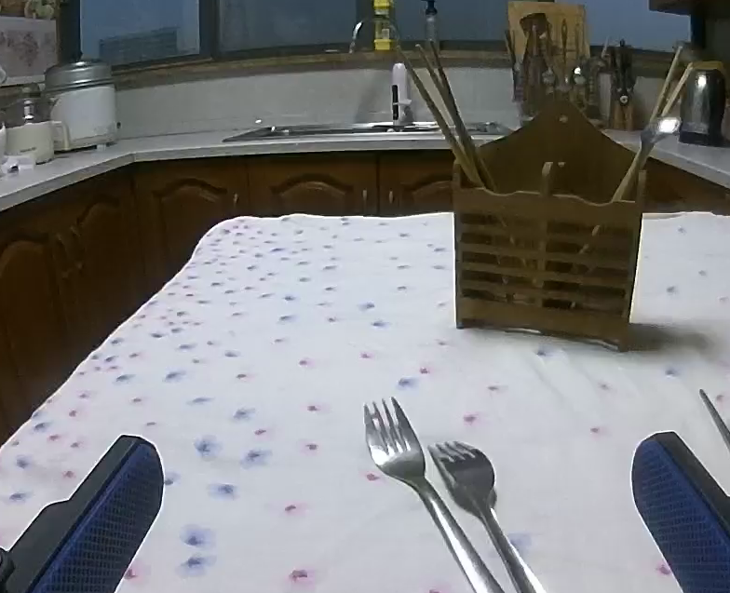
distance camera the point at (x=4, y=376) Answer: 100.4 cm
Can you tell if the slatted wooden holder at pixel (x=546, y=260) is more than 50 cm away from the camera? True or false? Answer: False
Which is further into the scene, the point at (x=103, y=399) or the point at (x=382, y=31)? Answer: The point at (x=382, y=31)
Which one's further back, the point at (x=50, y=311) or the point at (x=380, y=362)? Answer: The point at (x=50, y=311)
